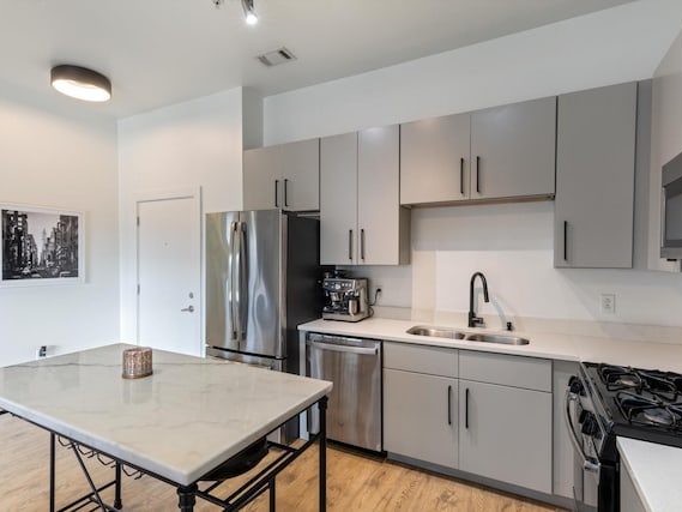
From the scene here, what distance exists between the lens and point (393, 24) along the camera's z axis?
2.51 metres

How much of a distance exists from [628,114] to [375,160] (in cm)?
146

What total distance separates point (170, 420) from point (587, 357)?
1.94 metres

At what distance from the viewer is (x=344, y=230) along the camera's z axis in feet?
9.48

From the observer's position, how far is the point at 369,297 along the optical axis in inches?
122

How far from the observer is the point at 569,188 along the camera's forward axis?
2.22 metres

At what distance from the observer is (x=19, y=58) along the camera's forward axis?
2.80 m

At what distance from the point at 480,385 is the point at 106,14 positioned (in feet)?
10.7

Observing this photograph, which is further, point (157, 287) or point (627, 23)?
point (157, 287)

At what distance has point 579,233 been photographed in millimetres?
2210

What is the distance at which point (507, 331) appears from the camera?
2594mm

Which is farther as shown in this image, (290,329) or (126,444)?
(290,329)

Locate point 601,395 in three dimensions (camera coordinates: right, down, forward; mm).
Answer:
(980, 526, 1455)

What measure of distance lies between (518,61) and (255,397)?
2.73 meters

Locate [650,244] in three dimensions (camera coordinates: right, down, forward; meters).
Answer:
(1.62, -0.06, 2.04)

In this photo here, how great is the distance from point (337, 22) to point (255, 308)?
2.05 metres

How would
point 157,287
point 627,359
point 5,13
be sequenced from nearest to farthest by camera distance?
point 627,359 < point 5,13 < point 157,287

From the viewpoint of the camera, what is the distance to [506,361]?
7.05ft

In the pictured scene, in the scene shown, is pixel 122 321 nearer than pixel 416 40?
No

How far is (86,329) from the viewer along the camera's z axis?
386 cm

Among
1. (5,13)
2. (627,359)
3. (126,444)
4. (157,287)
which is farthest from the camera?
(157,287)

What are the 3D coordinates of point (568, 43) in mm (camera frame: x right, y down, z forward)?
(1479, -1382, 2501)

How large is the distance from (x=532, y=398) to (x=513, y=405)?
0.36 ft
